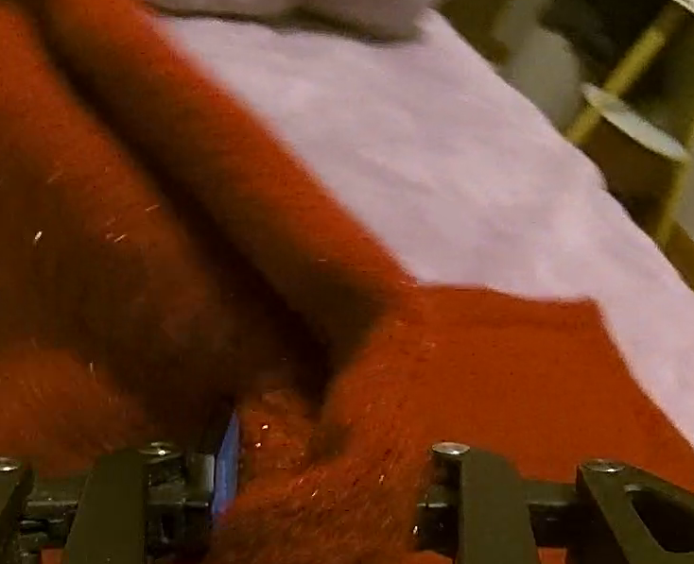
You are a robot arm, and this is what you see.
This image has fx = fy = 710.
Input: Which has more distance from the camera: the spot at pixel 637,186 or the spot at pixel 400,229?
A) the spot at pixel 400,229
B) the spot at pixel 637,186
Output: B
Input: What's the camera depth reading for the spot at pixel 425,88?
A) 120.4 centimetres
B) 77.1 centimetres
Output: B
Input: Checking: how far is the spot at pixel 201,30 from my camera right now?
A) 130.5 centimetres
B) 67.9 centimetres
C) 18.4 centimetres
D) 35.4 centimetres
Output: B
